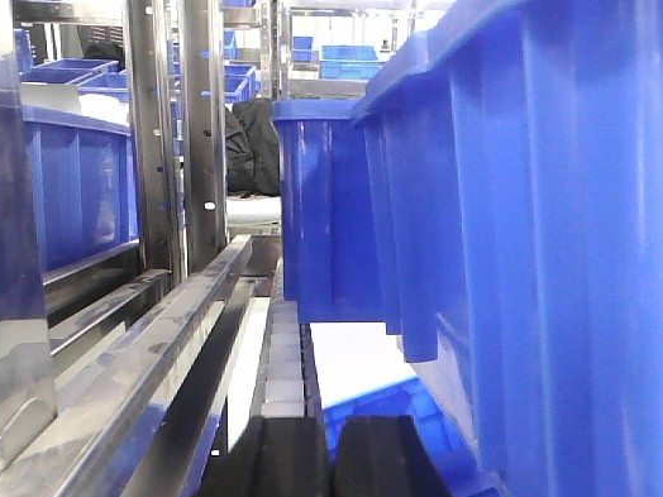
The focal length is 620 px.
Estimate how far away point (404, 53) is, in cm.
24.8
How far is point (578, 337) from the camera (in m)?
0.163
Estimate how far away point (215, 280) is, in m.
0.656
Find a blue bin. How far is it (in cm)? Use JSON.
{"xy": [328, 227], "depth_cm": 49.8}
